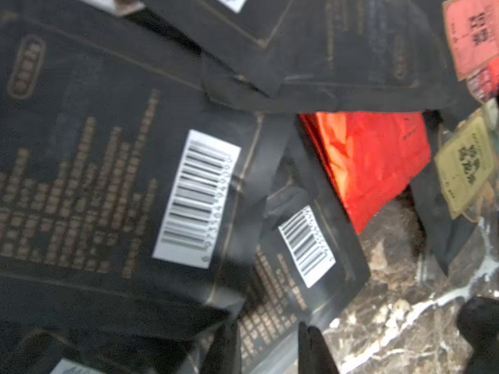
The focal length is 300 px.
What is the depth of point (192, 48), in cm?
8.7
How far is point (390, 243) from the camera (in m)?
0.150
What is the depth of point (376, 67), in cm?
10.9
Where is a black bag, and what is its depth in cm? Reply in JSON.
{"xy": [113, 172], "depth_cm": 8.1}
